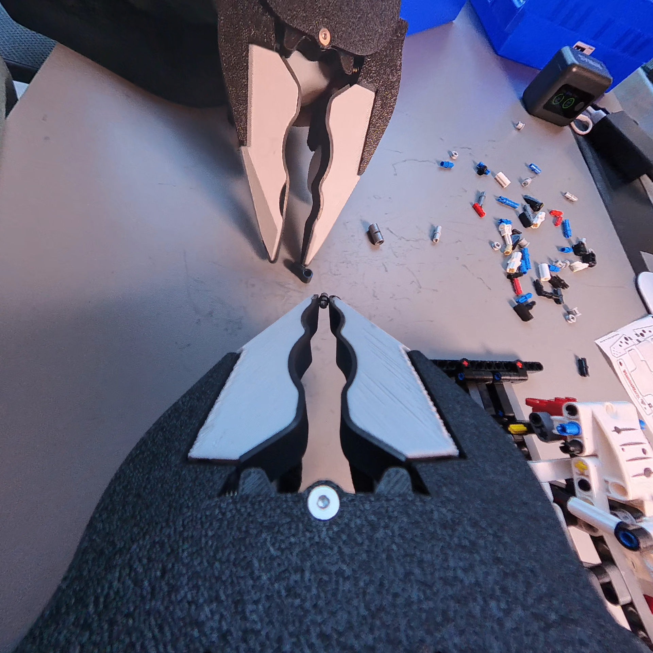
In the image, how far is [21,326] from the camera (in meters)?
0.14

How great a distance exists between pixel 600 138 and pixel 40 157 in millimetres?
648

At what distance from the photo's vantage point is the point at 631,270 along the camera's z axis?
31.7 centimetres

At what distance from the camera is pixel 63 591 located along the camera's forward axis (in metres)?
0.04

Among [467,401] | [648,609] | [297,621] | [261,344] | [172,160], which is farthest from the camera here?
[172,160]

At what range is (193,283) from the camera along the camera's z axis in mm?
168

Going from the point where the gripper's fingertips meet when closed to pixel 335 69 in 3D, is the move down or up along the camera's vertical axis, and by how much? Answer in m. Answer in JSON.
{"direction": "up", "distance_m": 0.125}

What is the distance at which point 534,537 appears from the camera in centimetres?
5.1

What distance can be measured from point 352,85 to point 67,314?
0.640 feet

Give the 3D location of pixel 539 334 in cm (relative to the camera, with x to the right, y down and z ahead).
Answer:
(18.5, 0.7, 23.8)

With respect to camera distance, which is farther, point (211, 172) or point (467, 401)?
point (211, 172)

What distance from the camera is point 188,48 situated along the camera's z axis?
0.21 meters

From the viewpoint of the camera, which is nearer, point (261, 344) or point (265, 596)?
point (265, 596)

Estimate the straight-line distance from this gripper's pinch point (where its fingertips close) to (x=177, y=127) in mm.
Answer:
183

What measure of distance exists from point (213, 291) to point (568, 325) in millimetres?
306

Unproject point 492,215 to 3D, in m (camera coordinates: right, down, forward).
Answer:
(0.169, -0.113, 0.279)

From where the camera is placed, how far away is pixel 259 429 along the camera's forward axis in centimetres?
6.9

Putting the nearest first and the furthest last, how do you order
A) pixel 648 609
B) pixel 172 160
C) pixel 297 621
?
pixel 297 621
pixel 648 609
pixel 172 160

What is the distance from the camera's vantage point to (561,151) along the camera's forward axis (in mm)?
370

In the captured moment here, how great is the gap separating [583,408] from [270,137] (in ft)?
0.67

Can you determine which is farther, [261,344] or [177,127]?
[177,127]

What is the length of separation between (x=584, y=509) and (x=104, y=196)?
0.982 ft

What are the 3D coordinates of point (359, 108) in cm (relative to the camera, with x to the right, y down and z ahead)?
(1.8, -12.0, 15.1)

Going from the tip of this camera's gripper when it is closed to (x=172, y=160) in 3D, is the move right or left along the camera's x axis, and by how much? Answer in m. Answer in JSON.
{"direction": "left", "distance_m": 0.109}

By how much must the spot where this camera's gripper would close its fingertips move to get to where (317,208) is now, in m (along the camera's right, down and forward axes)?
(-0.006, -0.060, 0.019)

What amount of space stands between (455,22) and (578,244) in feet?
1.32

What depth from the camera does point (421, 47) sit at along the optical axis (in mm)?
360
